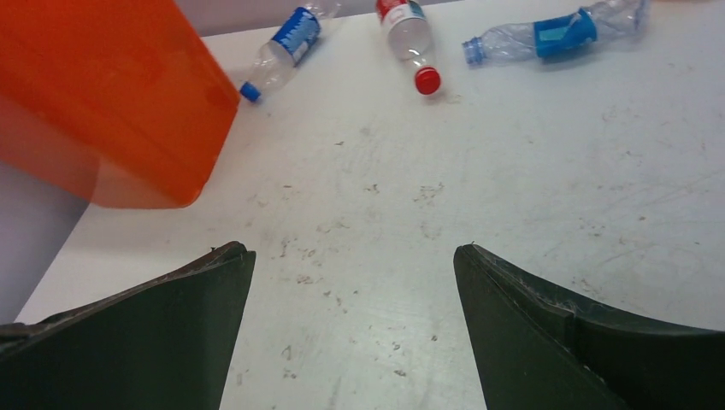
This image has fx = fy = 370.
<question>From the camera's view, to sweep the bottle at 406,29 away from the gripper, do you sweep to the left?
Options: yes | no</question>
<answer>no</answer>
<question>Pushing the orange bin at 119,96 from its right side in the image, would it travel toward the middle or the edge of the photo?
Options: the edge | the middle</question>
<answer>the edge</answer>
